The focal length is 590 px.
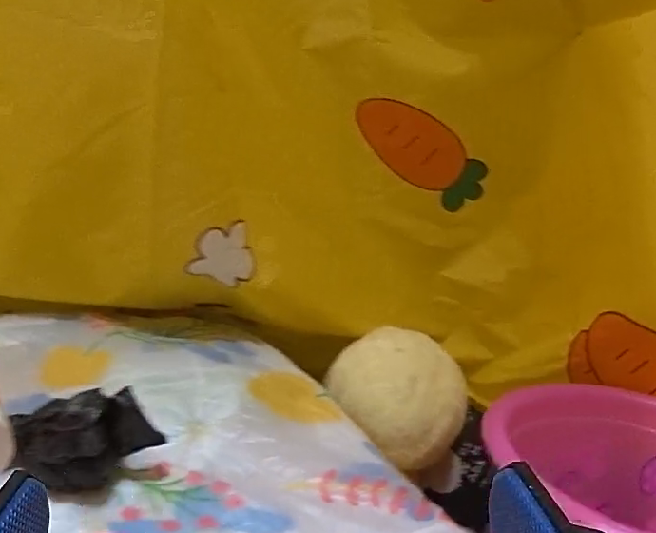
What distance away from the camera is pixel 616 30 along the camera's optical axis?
1.849ft

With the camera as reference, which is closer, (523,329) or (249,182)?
(249,182)

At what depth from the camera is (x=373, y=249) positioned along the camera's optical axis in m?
0.640

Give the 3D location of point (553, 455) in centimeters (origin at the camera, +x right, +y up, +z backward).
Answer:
(19.1, -15.2, -43.8)

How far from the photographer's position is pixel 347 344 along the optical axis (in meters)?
0.623

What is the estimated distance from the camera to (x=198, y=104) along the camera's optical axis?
1.435 feet

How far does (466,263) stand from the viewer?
683mm

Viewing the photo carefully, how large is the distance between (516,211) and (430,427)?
29.4 cm

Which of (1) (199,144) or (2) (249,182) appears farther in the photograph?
(2) (249,182)

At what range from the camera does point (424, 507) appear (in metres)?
0.363

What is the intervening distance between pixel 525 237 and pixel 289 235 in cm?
29.8

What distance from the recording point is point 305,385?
496 millimetres

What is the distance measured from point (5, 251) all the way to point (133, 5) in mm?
241

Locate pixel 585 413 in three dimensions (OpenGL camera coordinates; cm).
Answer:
(21.8, -11.7, -44.0)

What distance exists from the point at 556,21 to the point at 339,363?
0.453 metres

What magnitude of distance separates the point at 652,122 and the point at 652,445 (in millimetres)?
331

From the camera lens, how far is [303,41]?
0.557m

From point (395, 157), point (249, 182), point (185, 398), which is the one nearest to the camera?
point (185, 398)

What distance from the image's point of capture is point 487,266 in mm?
681

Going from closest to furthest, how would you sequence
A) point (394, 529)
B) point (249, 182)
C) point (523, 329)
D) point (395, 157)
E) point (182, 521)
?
1. point (182, 521)
2. point (394, 529)
3. point (249, 182)
4. point (395, 157)
5. point (523, 329)

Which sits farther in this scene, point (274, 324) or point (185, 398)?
point (274, 324)

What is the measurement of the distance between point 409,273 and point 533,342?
17.6 cm

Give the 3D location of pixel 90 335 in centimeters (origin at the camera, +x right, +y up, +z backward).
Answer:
(-21.2, -6.0, -48.6)
